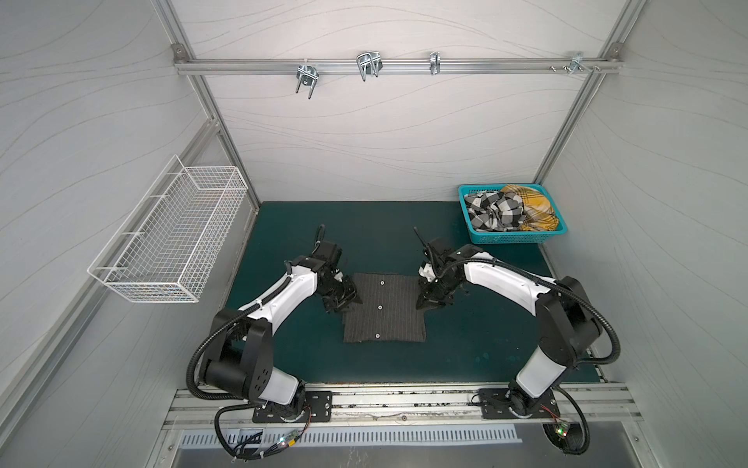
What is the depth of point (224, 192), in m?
0.708
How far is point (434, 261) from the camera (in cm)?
73.2
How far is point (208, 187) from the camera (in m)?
0.827
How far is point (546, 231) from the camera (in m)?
1.035
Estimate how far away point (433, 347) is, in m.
0.853
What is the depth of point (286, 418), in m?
0.683
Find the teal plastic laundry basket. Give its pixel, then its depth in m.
(530, 237), 1.059 m
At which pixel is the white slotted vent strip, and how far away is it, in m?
(206, 439), 0.707 m
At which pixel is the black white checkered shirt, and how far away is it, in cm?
(489, 210), 112.0 cm
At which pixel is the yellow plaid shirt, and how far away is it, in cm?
(539, 215), 105.5 cm
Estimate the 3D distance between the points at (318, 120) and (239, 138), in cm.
30.1
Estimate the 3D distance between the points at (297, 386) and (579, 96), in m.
1.175
